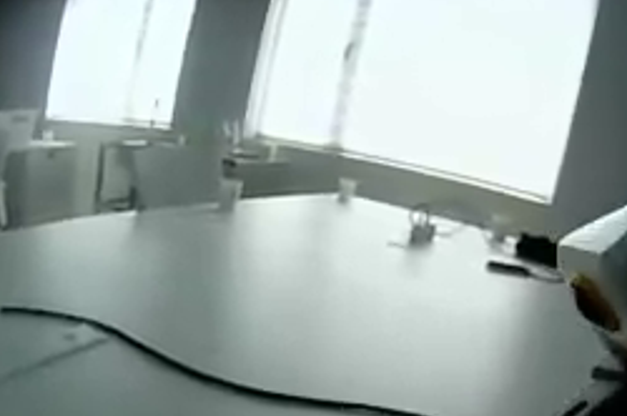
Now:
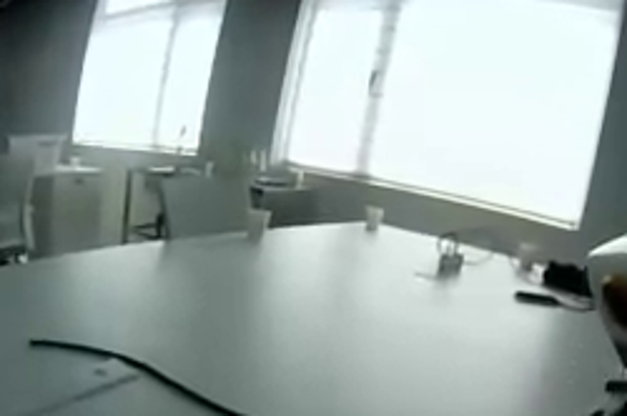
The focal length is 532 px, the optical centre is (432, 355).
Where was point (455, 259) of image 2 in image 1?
[427, 230]
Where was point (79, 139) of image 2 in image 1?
[52, 113]
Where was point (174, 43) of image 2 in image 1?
[149, 17]
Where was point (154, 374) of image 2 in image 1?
[124, 338]
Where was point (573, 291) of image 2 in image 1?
[545, 263]
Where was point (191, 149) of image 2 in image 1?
[165, 122]
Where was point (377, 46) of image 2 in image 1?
[353, 19]
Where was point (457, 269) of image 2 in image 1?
[429, 239]
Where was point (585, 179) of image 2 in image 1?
[560, 154]
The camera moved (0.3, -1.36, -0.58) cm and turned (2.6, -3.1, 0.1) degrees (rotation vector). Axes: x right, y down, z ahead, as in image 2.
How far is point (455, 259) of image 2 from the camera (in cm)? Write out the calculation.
Match in image 1: (427, 230)
Lens distortion: small
Without the rotation = (427, 230) rotated by (-2.6, 3.1, -0.1) degrees = (456, 255)
Disparity in y = 255 - 259 = -4 px, too small to triangulate
Estimated depth ≈ 157.7 cm
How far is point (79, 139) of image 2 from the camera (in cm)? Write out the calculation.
Match in image 1: (52, 113)
Lens distortion: too large to triangulate
Estimated depth ≈ 406.1 cm
